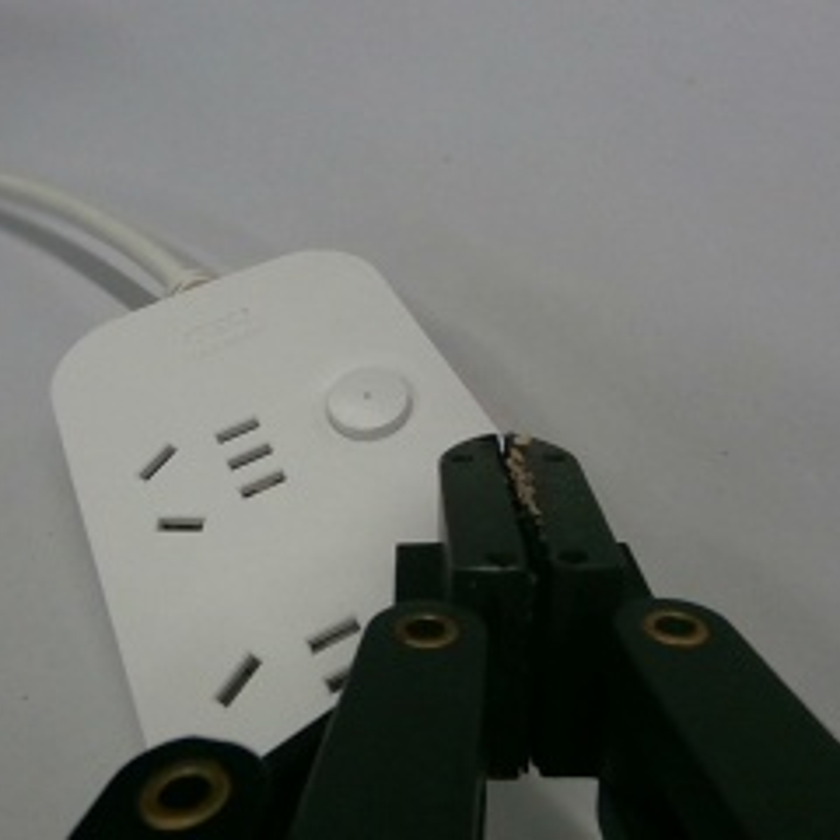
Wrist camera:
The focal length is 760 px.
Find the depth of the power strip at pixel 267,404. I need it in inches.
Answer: Depth: 5.3 inches.
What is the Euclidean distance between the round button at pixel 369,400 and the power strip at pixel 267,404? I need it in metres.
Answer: Around 0.018 metres.
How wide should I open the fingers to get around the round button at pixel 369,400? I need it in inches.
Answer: The round button at pixel 369,400: about 0.6 inches.
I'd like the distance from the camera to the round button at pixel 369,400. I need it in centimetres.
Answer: 13.1 centimetres from the camera.
